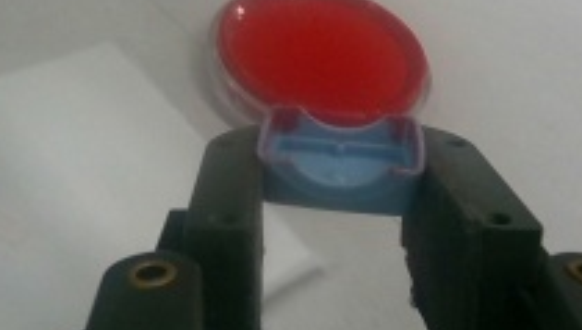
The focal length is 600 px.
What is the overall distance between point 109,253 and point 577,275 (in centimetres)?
12.0

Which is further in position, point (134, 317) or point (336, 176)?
point (336, 176)

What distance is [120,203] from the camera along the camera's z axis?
168 millimetres

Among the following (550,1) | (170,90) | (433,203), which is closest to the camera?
(433,203)

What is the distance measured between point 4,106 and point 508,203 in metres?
0.157

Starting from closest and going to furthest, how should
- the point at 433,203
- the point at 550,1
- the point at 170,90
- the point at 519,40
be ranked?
the point at 433,203
the point at 170,90
the point at 519,40
the point at 550,1

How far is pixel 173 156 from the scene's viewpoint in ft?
0.599

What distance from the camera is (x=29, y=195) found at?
0.537 feet

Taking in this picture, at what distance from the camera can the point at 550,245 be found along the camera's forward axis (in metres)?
0.191

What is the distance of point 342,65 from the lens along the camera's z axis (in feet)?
0.680

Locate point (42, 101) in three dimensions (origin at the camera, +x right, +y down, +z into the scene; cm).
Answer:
(-7.7, -2.0, 18.6)

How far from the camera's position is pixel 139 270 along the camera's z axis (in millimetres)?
68

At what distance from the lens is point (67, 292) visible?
0.148m

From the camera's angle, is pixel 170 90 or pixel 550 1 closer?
pixel 170 90

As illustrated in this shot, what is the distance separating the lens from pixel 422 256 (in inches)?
3.46

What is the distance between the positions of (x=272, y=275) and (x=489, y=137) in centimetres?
10.3

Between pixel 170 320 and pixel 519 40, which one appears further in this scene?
pixel 519 40

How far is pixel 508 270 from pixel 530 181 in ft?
0.484

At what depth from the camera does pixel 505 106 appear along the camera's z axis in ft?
0.764

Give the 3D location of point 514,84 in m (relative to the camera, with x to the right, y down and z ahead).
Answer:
(0.090, -0.033, 0.243)

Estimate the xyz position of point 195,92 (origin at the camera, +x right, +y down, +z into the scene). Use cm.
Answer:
(-3.2, -2.4, 20.2)

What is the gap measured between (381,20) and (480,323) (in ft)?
0.561
